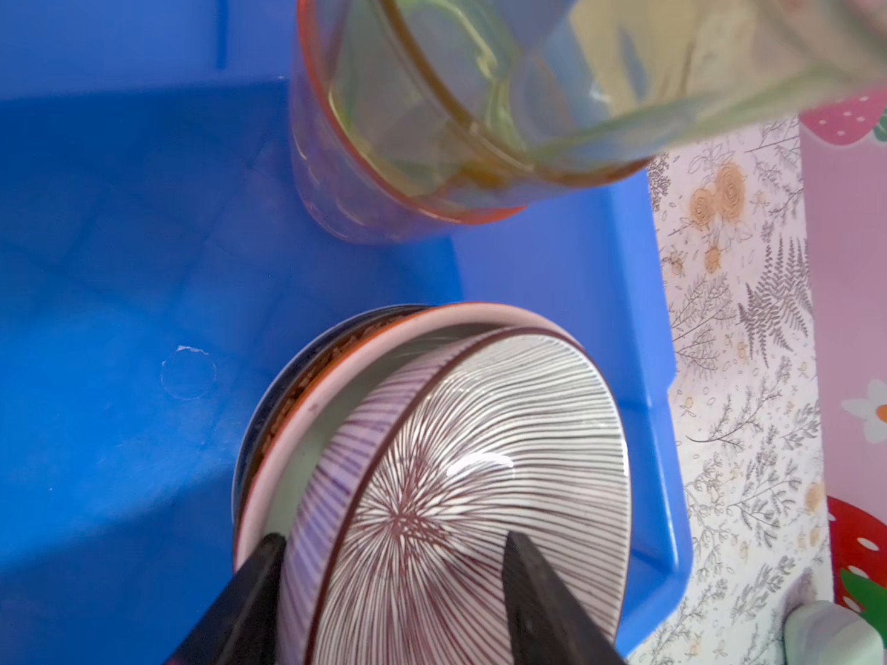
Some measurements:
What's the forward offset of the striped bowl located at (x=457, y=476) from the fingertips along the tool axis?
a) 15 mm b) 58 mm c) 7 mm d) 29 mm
d
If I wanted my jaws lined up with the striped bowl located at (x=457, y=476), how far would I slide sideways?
Right by 19 mm.
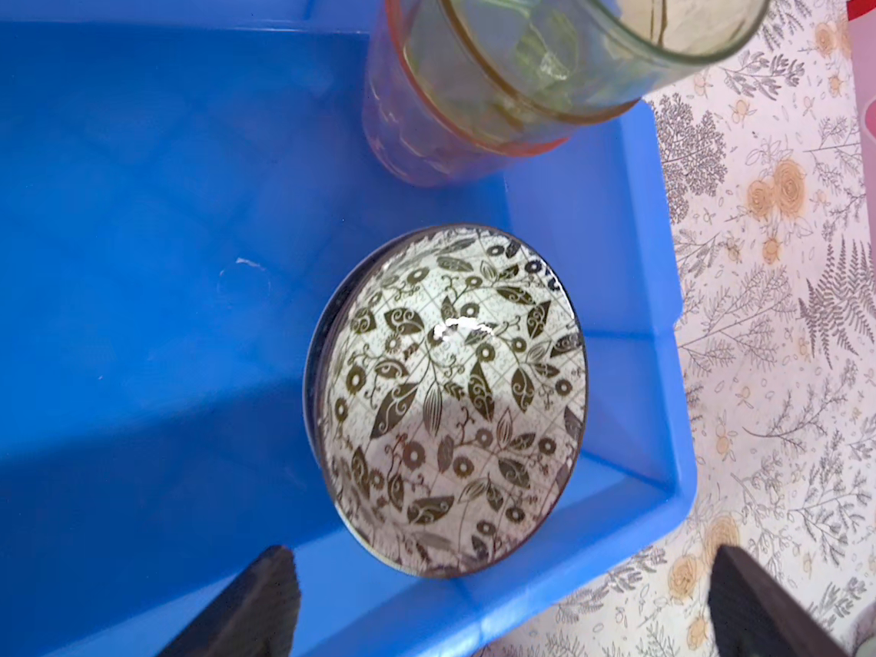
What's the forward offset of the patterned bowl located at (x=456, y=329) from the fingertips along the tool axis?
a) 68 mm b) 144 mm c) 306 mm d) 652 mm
b
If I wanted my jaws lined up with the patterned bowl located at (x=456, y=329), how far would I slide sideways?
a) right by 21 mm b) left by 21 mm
b
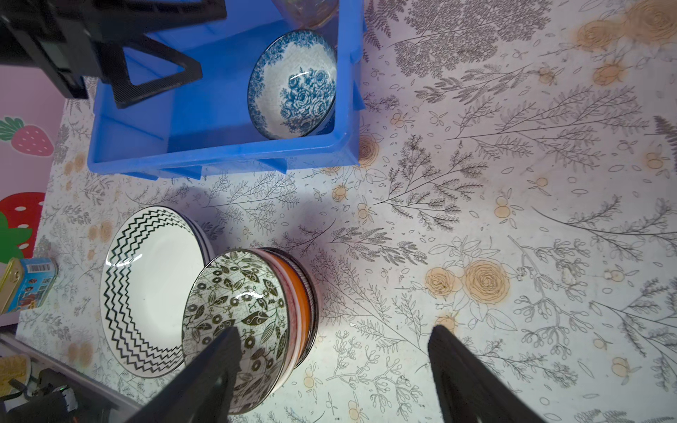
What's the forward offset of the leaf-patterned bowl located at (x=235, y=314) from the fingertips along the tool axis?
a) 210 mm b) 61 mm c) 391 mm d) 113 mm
d
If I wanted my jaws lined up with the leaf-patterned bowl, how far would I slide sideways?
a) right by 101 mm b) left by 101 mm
b
